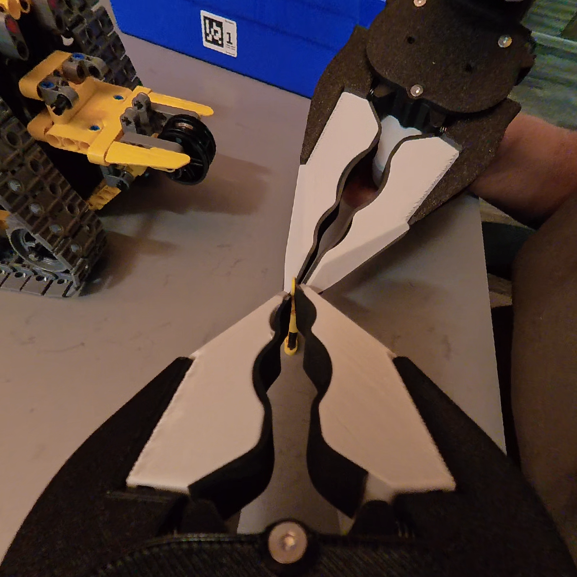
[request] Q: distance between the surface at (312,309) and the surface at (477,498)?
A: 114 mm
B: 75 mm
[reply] B
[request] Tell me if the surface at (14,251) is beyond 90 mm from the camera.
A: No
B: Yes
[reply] B
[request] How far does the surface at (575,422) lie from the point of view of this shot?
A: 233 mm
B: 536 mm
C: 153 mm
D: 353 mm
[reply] C
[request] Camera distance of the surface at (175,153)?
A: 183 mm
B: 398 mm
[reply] A
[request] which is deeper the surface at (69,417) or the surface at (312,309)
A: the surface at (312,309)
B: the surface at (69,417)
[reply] B
